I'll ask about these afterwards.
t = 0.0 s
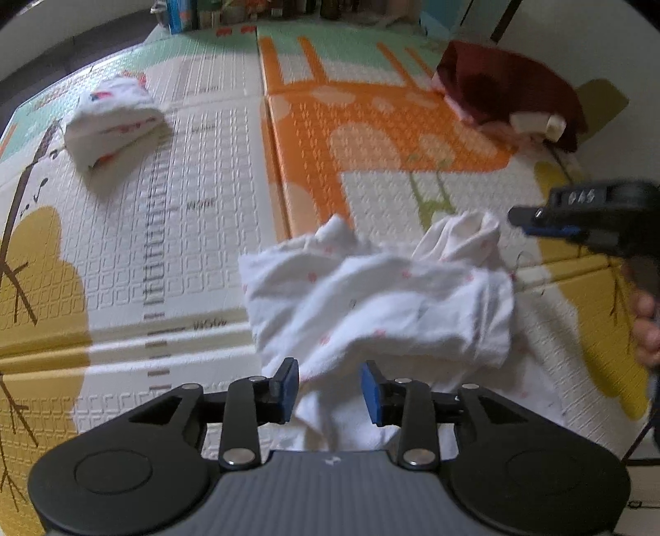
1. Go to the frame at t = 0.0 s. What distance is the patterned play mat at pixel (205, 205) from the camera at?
~25.9 cm
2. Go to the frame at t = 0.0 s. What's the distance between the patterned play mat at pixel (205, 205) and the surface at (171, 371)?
~14.8 cm
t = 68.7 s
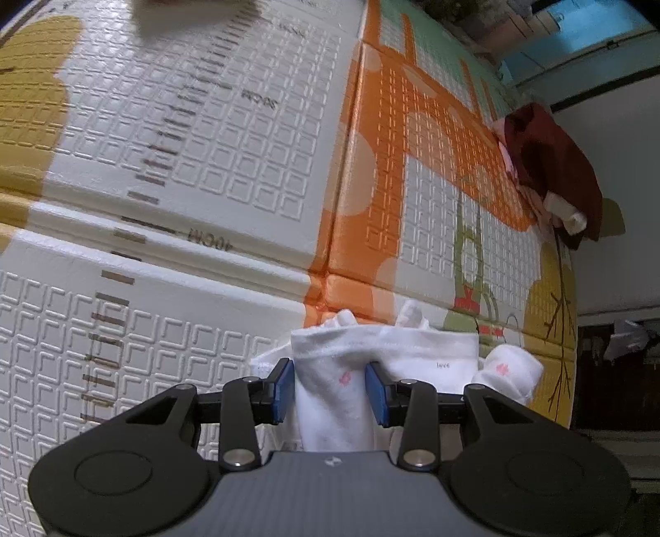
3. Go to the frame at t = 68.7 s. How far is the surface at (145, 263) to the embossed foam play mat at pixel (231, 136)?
~9.6 cm
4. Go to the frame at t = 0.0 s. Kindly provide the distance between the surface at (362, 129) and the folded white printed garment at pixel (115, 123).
~28.8 cm
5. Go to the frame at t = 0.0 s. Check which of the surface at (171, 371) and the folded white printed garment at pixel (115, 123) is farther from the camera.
The folded white printed garment at pixel (115, 123)
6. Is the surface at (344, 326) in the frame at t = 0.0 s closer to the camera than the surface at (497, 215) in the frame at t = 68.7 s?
Yes
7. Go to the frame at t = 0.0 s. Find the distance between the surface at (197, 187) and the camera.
~26.4 cm
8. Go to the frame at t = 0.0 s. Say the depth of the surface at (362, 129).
~32.4 cm
